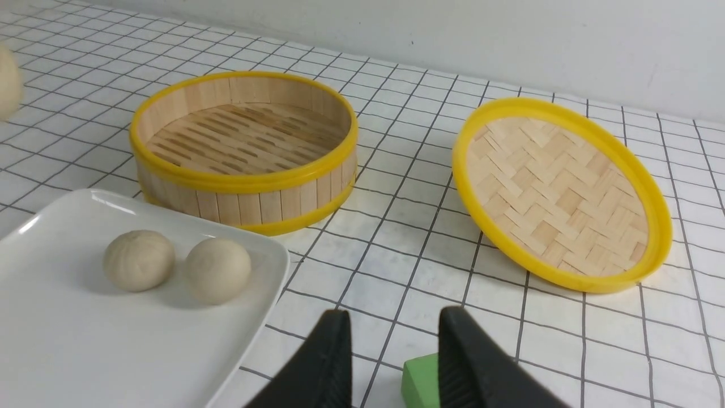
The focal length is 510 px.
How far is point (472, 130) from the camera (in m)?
0.494
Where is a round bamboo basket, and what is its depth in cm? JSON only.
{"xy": [245, 135], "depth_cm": 55.3}
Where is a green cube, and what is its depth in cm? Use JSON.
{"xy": [419, 389], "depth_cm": 32.2}
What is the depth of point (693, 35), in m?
0.633
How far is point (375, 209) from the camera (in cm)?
51.6
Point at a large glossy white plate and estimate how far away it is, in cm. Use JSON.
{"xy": [106, 347], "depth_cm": 36.9}
